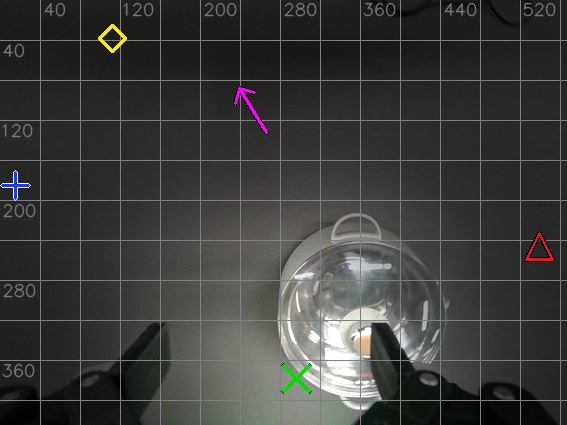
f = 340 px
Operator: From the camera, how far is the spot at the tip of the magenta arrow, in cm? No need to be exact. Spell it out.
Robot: fifty-seven centimetres
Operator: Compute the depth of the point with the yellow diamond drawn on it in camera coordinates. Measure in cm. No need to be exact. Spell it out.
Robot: fifty-seven centimetres
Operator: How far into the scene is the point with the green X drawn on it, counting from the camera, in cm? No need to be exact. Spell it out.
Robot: sixty-six centimetres
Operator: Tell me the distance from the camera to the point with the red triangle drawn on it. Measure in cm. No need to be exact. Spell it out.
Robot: sixty centimetres
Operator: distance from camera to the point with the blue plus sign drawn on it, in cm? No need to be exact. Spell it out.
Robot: sixty-one centimetres
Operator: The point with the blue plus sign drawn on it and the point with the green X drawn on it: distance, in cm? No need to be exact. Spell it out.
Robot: sixty-three centimetres
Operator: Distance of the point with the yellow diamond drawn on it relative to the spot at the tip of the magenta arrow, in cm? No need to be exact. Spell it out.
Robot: twenty-three centimetres
